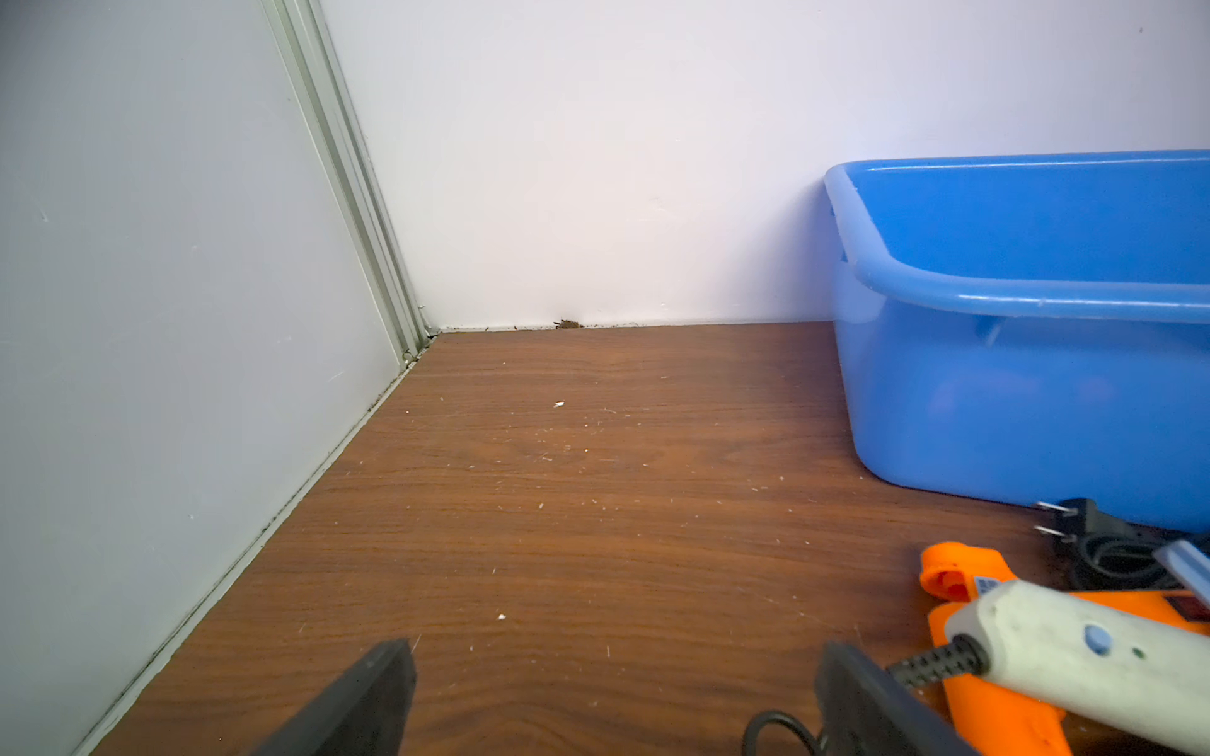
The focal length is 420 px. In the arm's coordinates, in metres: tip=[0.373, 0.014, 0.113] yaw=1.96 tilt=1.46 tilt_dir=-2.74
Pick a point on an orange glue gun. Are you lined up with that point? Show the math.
Orange glue gun: pixel (963, 576)
Spot straight below the gripper: below the image
Gap right in the image ≈ 0.155 m
Gap up in the image ≈ 0.068 m
Image right, in the arm's axes = (cos(yaw), sin(yaw)) = (cos(1.96), sin(1.96)) = (-0.379, 0.925)
Image up, in the arm's axes = (-sin(yaw), cos(yaw)) = (-0.925, -0.379)
Move = gap right · image right + gap up · image up = 0.155 · (-0.379, 0.925) + 0.068 · (-0.925, -0.379) = (-0.122, 0.118) m
New position = tip + move = (0.373, 0.014) + (-0.122, 0.118) = (0.251, 0.132) m
Distance to move = √((-0.122)² + 0.118²) = 0.170 m
Lined up (within 0.02 m)? 0.170 ≥ 0.02, so no
